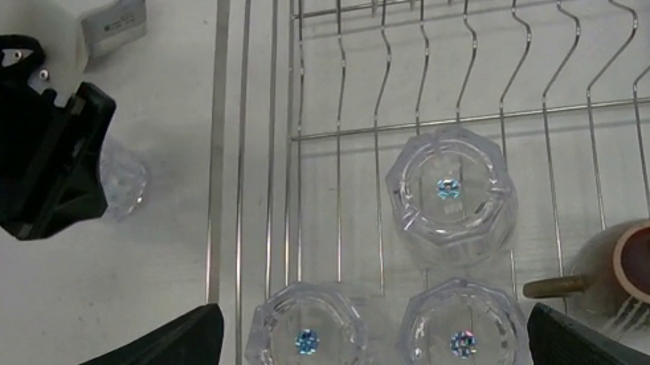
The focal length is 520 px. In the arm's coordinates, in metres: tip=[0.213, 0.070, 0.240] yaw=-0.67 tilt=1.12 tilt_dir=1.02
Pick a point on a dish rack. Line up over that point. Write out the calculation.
Dish rack: pixel (548, 32)
Going straight down, the gripper lands at: (427, 325)
Error right in the picture ≈ 0.084 m
Error up in the picture ≈ 0.229 m
Picture right, in the arm's axes = (cos(yaw), sin(yaw)) = (cos(-0.67), sin(-0.67)) = (0.784, -0.621)
Picture up, in the arm's axes = (-sin(yaw), cos(yaw)) = (0.621, 0.784)
Move = error right * picture right + error up * picture up = 0.084 * (0.784, -0.621) + 0.229 * (0.621, 0.784) = (0.208, 0.127) m
Goal = tip + move = (0.213, 0.070) + (0.208, 0.127) = (0.421, 0.197) m
Distance to move = sqrt(0.208^2 + 0.127^2) = 0.244 m
Already lined up (within 0.02 m)? 0.244 >= 0.02, so no
